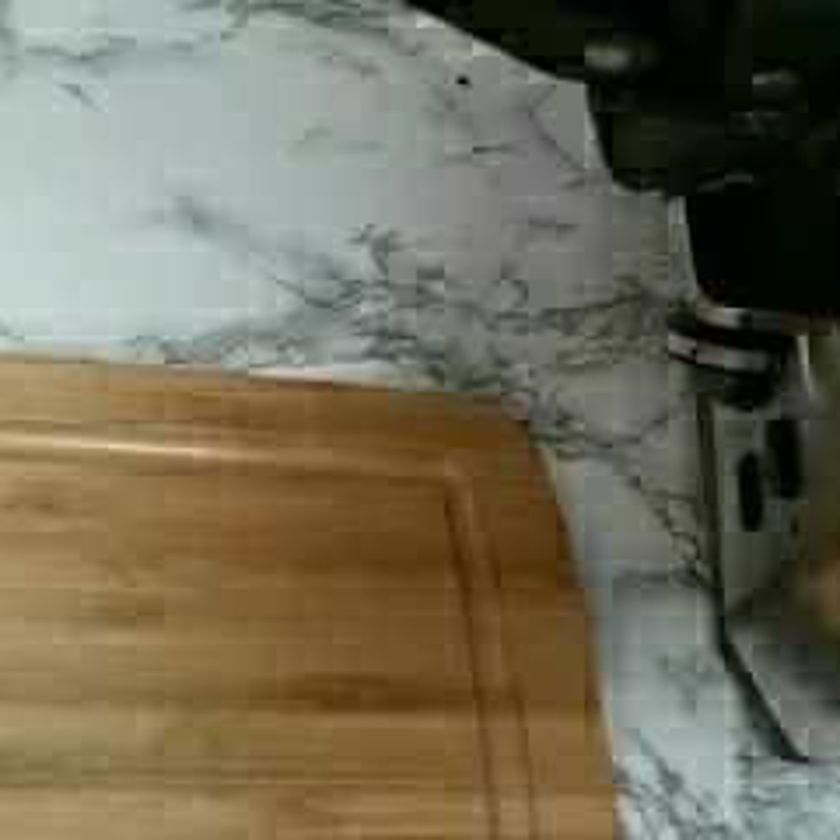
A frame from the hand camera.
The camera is 23.3 centimeters above the countertop.
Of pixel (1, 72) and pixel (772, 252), pixel (1, 72) is lower.
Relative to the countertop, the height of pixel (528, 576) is 1.8 centimeters.
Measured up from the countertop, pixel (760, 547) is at 4.8 centimeters.
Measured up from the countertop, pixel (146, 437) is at 1.9 centimeters.
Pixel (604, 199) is 0.0 centimeters above the countertop.
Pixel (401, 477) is 1.8 centimeters above the countertop.
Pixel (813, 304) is 9.1 centimeters above the countertop.
